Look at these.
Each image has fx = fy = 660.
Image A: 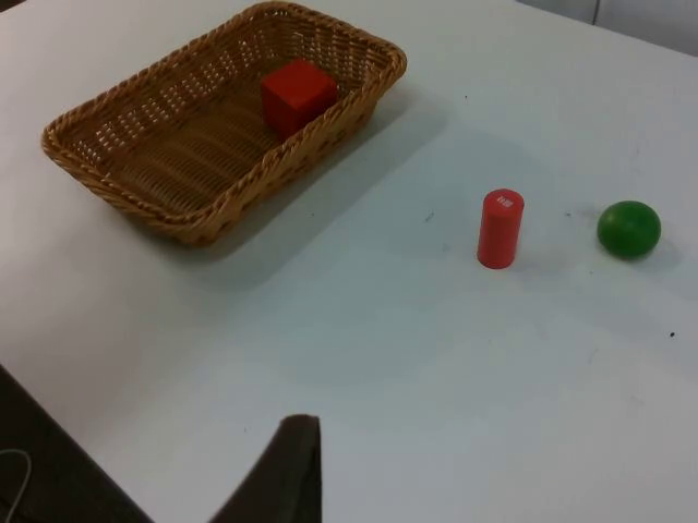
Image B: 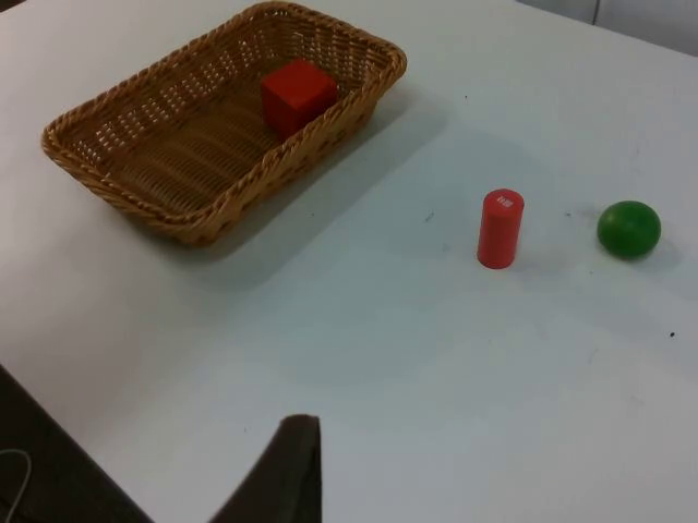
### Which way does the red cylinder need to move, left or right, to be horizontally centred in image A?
left

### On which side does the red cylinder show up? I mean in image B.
right

